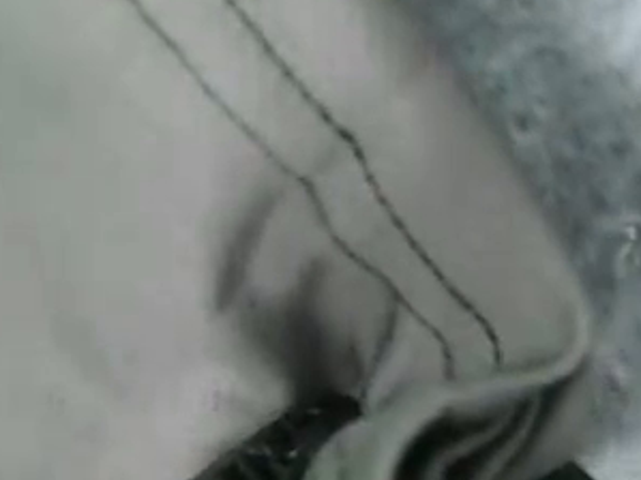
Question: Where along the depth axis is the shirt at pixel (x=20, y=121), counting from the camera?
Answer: 12.0 cm.

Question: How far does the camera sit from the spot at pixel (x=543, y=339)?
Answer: 11.0 cm.

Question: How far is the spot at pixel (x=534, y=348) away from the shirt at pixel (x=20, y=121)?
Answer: 6.5 cm.

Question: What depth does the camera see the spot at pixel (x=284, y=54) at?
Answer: 10.9 cm.

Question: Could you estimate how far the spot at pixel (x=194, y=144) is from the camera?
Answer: 11.4 cm.

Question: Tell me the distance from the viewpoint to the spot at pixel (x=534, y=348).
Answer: 11.0 cm.

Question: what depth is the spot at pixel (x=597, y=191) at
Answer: 10.9 cm.

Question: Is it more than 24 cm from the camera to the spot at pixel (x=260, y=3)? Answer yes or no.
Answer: No.

